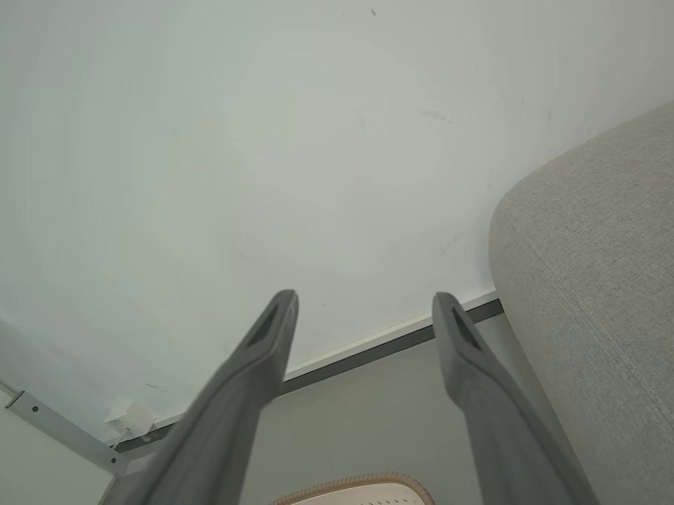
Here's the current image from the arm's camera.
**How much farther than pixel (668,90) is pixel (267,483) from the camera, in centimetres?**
20.7 centimetres, approximately.

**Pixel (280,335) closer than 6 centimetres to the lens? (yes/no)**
no

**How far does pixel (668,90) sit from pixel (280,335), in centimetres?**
It comes to 70.5 centimetres.

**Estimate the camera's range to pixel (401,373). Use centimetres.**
About 72.3 centimetres.

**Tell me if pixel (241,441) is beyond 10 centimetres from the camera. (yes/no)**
no

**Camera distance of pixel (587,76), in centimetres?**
Depth: 48.3 centimetres.

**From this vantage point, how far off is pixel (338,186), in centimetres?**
It's roughly 60.8 centimetres from the lens.

